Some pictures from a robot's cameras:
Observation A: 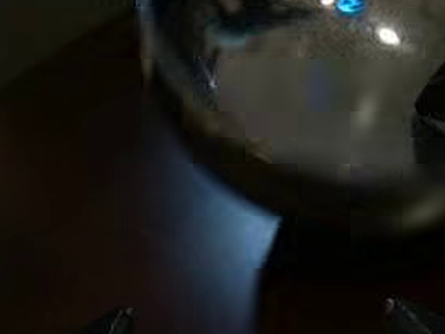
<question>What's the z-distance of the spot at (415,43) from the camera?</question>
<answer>About 11.7 in from the camera.</answer>
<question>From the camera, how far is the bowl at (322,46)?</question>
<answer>The depth is 11.8 in.</answer>
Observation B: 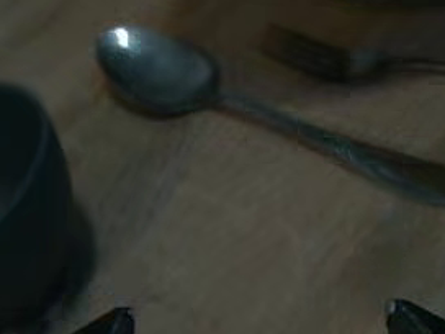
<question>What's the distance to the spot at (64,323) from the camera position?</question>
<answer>I'd say 9.5 in.</answer>
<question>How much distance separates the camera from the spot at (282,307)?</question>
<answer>I'd estimate 8.7 in.</answer>
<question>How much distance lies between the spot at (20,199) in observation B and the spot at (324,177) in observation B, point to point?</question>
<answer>Around 4.5 in.</answer>
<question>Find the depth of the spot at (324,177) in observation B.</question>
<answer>It's 10.1 in away.</answer>
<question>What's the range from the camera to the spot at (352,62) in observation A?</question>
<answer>Around 11.7 in.</answer>
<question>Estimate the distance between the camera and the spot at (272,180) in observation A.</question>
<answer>Roughly 8.7 in.</answer>
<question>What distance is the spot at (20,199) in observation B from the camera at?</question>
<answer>Maybe 7.7 in.</answer>
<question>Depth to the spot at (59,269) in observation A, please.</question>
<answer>12.5 in from the camera.</answer>
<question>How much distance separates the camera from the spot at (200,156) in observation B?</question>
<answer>It's roughly 11.2 in from the lens.</answer>
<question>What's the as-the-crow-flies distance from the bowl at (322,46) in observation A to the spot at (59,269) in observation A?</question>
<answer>~6.3 in</answer>
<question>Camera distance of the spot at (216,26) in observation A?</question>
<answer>The spot at (216,26) in observation A sits about 11.4 in away.</answer>
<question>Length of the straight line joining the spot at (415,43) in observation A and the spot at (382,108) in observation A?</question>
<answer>roughly 1.4 in</answer>
